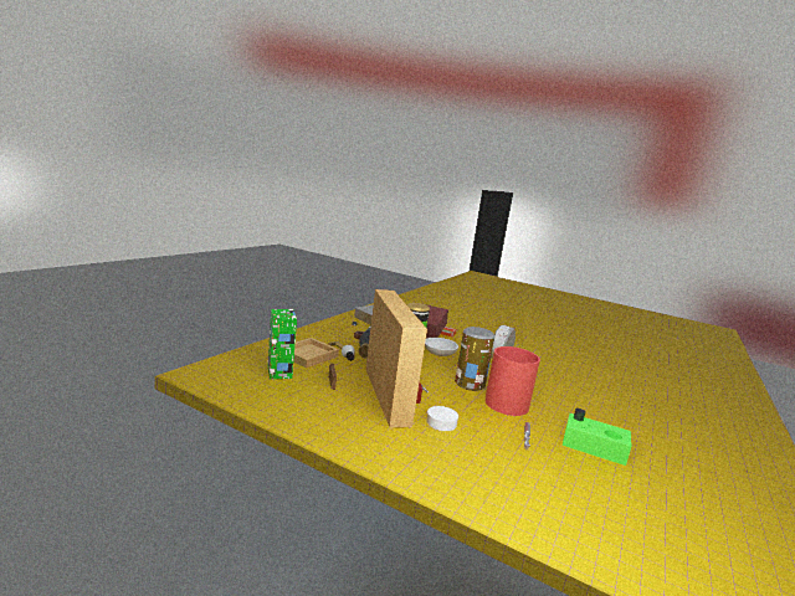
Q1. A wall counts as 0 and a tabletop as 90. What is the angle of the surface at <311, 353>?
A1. 84 deg

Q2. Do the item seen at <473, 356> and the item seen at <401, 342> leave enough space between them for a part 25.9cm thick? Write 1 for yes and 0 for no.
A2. 0

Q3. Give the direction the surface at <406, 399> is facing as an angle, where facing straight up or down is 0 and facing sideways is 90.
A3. 90 deg

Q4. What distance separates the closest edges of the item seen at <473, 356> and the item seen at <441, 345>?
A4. 10.2cm

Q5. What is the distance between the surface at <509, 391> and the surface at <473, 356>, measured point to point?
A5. 10.9cm

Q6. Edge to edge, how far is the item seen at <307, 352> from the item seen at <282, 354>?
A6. 2.4cm

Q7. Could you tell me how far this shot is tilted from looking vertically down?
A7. 75 deg

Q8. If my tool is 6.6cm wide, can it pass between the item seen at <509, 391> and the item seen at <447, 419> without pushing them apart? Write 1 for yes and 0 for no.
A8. 1

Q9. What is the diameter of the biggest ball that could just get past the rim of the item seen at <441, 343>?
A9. 7.7cm

